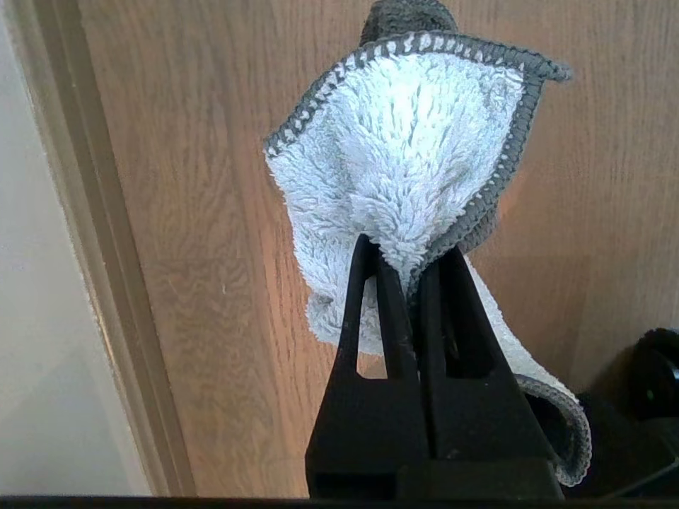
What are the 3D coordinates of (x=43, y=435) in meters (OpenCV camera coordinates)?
(-0.250, 0.154, 0.399)

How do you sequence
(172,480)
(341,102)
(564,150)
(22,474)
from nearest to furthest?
1. (341,102)
2. (22,474)
3. (564,150)
4. (172,480)

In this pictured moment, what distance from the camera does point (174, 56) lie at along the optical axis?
43.4cm

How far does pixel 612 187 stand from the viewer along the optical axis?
46.3 centimetres

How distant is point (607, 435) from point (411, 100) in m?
0.432

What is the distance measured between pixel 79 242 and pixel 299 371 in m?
0.284

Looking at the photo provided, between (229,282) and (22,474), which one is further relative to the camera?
(229,282)

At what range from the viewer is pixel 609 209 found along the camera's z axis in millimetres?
473

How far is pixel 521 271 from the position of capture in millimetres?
508

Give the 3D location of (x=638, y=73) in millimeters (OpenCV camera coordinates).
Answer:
(283, -171, 419)

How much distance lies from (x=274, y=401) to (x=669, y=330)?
0.471 metres

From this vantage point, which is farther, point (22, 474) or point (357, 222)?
point (22, 474)

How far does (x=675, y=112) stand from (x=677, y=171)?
0.061m

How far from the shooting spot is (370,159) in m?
0.097

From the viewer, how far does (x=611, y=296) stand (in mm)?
513

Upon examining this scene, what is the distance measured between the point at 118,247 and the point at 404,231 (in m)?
0.447

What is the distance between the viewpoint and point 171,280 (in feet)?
1.731

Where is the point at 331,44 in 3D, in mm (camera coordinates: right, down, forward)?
(-7, -192, 426)

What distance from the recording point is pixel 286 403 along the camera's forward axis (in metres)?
0.598

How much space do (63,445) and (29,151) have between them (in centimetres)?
25.9

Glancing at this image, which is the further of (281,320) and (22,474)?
(281,320)

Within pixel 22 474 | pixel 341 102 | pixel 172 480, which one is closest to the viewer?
pixel 341 102

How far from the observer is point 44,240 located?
395 millimetres
